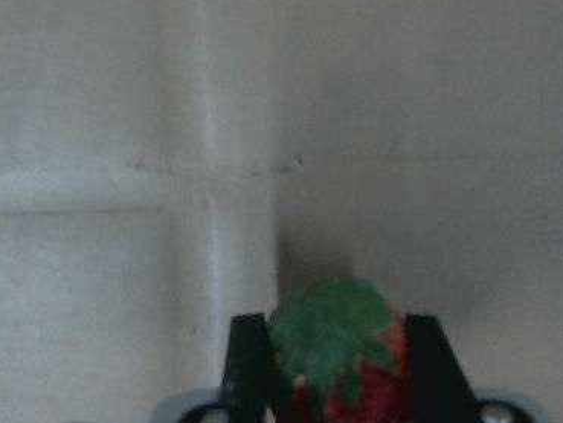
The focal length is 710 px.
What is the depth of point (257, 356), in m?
0.138
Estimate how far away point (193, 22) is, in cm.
15.8
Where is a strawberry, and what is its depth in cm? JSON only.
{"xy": [342, 384], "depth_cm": 13.7}
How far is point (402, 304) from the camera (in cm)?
16.8
